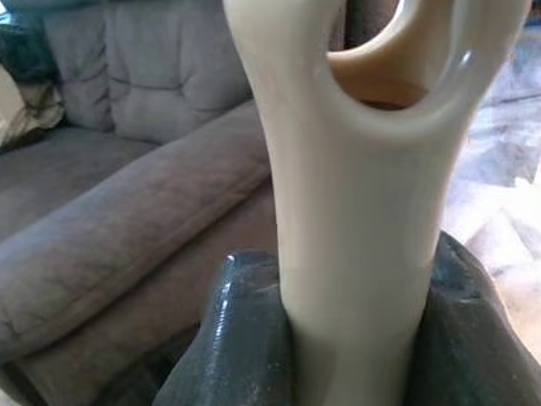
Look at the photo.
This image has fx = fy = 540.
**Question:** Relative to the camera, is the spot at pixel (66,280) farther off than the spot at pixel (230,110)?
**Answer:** No

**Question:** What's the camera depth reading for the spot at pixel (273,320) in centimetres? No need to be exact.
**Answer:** 7 centimetres

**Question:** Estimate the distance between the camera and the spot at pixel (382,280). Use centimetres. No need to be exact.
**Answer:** 7 centimetres

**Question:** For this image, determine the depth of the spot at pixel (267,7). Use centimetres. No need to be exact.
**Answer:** 8 centimetres

